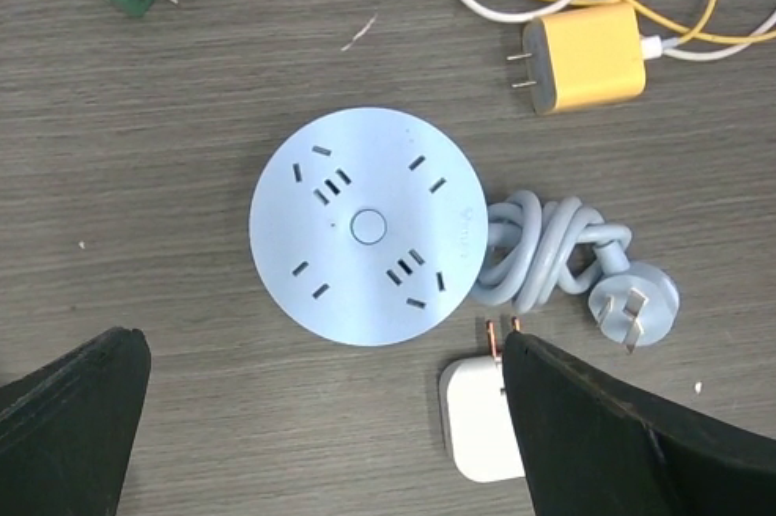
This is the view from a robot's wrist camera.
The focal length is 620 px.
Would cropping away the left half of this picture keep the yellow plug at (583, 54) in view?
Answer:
yes
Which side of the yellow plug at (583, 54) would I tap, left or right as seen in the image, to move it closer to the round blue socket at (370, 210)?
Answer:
right
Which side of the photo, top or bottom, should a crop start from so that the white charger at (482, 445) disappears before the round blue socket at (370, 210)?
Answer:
bottom
